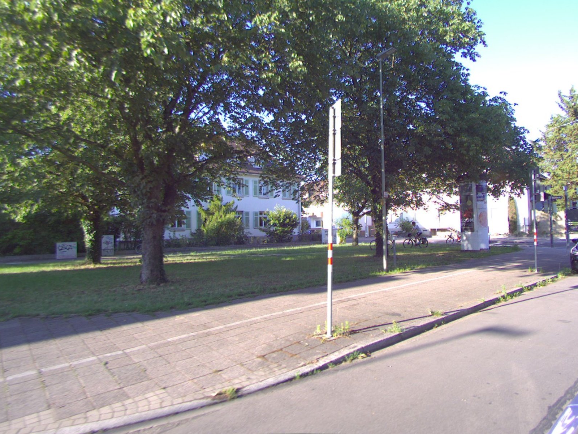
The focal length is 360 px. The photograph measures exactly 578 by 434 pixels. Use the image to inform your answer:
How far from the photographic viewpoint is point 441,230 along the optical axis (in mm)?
53008

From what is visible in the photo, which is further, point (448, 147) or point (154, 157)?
point (448, 147)

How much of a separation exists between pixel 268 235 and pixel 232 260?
1724 centimetres

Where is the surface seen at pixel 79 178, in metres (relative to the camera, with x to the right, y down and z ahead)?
(-7.84, -1.41, 13.75)

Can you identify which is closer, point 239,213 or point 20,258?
point 20,258

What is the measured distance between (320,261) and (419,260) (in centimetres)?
417

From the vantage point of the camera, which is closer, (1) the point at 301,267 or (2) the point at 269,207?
(1) the point at 301,267

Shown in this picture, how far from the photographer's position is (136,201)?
990cm

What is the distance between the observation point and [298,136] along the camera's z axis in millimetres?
9535

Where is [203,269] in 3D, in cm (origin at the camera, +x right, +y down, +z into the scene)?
(-320, 191, 1361)

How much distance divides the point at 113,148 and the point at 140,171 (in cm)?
363

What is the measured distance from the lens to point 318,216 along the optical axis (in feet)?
243

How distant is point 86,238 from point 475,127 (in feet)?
61.4

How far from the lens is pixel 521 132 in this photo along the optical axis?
2355cm

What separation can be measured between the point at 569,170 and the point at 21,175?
47.9m

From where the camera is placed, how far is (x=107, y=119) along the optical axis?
29.5 feet

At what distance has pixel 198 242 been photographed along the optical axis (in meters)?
34.9

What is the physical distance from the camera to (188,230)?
1355 inches

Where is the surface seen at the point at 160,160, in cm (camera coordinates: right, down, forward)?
(-334, -143, 945)

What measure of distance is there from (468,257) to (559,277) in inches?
201

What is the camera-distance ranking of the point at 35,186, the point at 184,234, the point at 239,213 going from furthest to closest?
1. the point at 239,213
2. the point at 184,234
3. the point at 35,186

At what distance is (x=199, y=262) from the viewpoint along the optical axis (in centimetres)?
1727

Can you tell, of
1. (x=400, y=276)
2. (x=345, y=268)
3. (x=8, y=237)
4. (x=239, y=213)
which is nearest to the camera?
(x=400, y=276)
